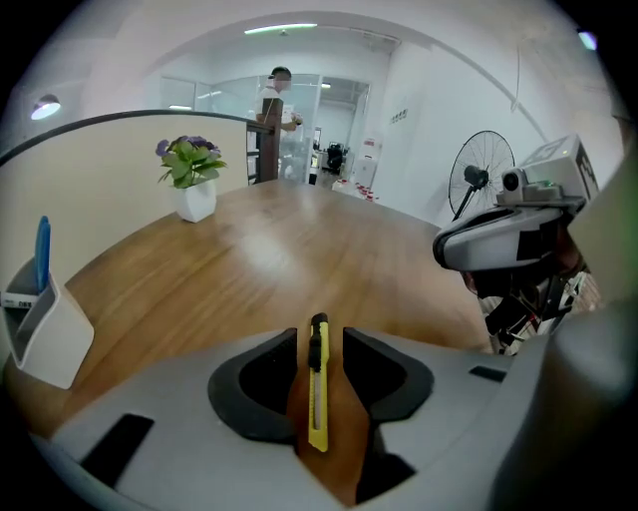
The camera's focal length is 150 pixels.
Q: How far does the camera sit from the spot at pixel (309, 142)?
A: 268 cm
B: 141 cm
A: A
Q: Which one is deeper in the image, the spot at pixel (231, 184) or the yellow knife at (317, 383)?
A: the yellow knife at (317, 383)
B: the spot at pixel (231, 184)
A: B
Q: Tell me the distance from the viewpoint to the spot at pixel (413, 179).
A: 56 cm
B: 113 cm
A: B
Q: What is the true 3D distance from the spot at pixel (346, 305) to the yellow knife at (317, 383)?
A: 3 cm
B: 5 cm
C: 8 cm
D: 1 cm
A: C
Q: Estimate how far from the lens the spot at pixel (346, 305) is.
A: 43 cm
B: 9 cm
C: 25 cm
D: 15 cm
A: D
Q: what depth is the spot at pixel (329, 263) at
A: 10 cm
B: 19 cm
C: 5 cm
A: B
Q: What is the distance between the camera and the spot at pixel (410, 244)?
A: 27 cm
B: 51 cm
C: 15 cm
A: A
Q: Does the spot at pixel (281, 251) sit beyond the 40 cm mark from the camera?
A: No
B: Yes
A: A
